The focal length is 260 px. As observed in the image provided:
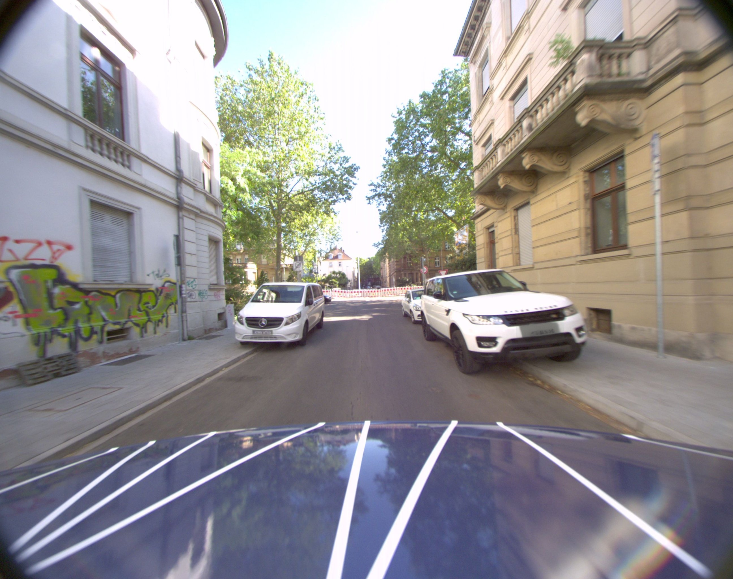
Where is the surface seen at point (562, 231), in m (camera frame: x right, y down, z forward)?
(5.13, -1.61, 6.80)

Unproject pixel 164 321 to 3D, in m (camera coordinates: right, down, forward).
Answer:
(-5.90, 0.85, 7.45)

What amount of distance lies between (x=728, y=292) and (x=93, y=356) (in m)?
11.5

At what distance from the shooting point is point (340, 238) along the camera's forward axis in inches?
1777

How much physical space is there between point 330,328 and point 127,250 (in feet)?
23.2

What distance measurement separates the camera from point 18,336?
4413 millimetres

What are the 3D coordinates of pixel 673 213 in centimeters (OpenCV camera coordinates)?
(511, -132, 431)

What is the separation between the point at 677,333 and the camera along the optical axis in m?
4.20

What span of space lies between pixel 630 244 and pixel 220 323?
12346 millimetres

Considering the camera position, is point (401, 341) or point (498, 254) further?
point (498, 254)

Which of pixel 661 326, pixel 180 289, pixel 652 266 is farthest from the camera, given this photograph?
pixel 180 289

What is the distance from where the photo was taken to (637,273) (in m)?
4.93

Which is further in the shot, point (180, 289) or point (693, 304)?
point (180, 289)

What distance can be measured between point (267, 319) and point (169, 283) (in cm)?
366

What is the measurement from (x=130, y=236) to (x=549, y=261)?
1125cm

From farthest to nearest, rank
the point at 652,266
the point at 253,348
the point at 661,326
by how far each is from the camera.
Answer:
the point at 253,348, the point at 652,266, the point at 661,326

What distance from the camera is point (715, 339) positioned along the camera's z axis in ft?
13.0

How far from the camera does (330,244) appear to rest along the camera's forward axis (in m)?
46.8

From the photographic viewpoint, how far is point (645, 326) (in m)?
4.71

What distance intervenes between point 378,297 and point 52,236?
29.9 m

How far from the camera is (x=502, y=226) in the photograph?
982 centimetres

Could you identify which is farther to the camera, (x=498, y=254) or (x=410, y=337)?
(x=498, y=254)

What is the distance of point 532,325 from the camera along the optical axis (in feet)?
12.5
